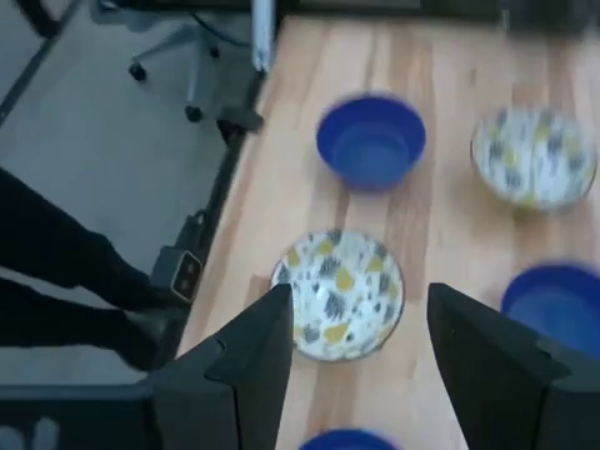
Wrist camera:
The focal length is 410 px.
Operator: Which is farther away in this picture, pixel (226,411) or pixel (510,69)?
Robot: pixel (510,69)
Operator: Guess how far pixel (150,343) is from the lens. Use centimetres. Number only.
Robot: 118.5
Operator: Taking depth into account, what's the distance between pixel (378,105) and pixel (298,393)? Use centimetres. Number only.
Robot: 31.7
